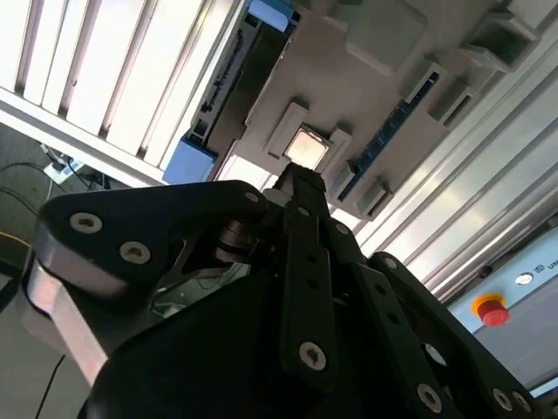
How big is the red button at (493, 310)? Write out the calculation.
Real size: about 2.8 cm
Endpoints: (493, 300), (493, 326)
Size in the image = 326 - 300 = 26 px
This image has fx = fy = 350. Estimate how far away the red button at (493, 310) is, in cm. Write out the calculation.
Depth = focal length * real size / size in the image = 350 * 2.8 / 26 = 37.7 cm
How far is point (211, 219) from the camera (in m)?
0.10
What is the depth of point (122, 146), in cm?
34.5
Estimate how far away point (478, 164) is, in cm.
34.4
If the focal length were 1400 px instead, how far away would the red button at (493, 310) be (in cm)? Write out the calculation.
Depth = focal length * real size / size in the image = 1400 * 2.8 / 26 = 150.8 cm
